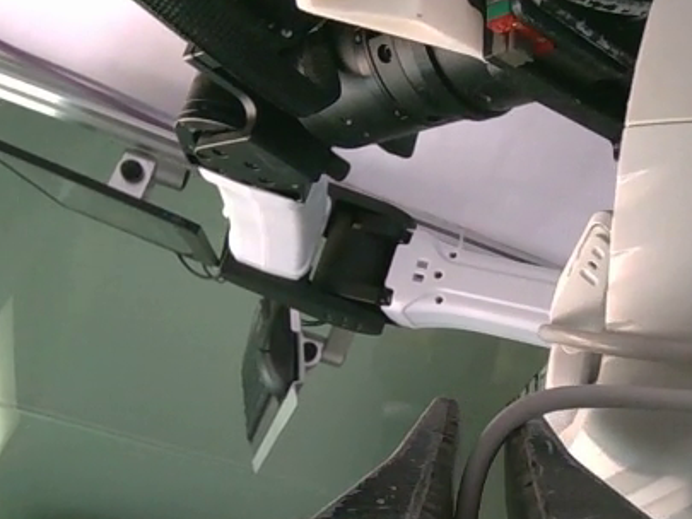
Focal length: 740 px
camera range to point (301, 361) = 0.76 m
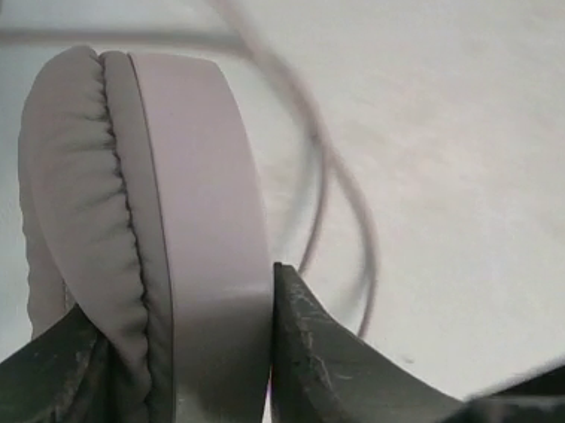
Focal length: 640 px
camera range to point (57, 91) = 0.12 m
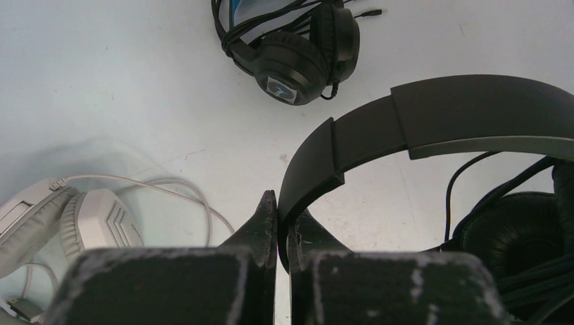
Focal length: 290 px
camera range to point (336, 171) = 0.08 m
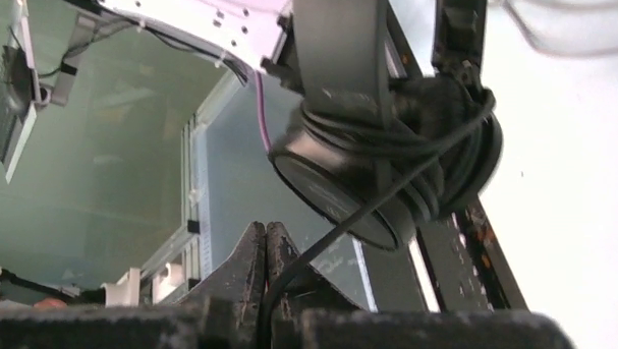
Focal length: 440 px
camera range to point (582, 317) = 0.33 m
